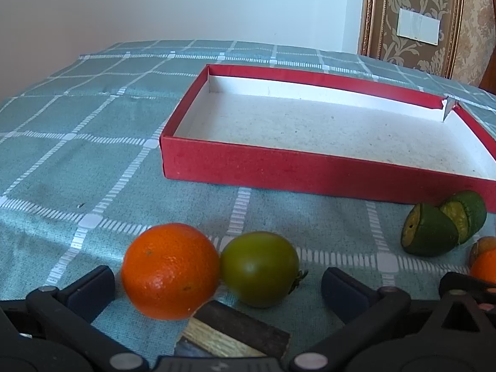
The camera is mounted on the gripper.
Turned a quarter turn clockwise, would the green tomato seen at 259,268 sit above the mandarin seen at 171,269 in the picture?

no

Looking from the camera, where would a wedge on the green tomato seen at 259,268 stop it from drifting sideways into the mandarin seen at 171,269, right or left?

left

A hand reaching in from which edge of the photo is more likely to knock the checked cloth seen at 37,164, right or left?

left

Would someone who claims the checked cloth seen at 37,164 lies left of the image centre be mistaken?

no

